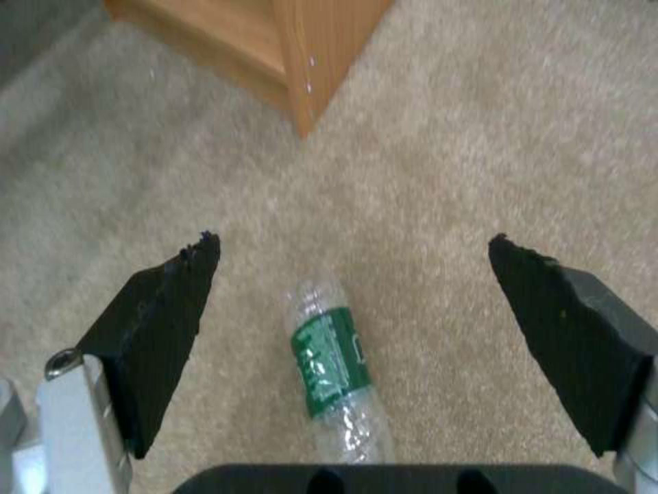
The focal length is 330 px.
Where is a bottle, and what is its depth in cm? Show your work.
Pixel: (345, 410)
Endpoints: (304, 382), (366, 367)
Apparent span = sqrt((366 - 304)^2 + (382 - 367)^2) = 64 px
Real span ≈ 5.2 cm
Distance from the camera = focal length * real span / apparent span = 330 * 5.2 / 64 = 26.8 cm
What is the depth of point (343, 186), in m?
0.382
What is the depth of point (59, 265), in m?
0.381
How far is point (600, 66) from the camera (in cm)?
40.8
